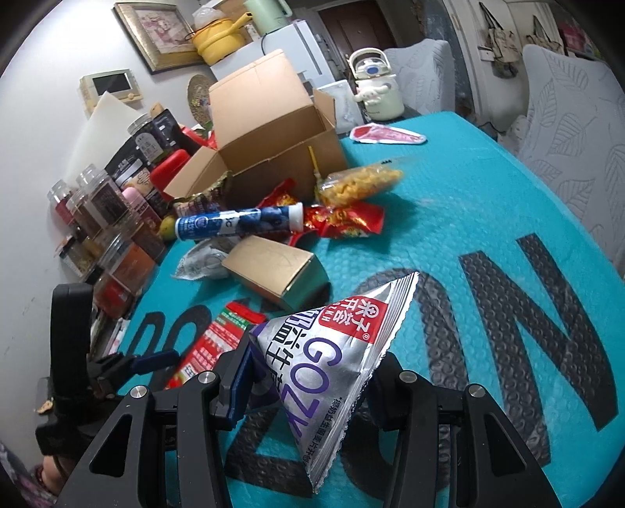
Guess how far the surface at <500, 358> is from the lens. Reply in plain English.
I'd say 10.6 centimetres.

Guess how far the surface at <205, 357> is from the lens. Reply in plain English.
I'd say 19.7 centimetres.

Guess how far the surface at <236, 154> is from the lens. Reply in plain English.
I'd say 47.5 centimetres.

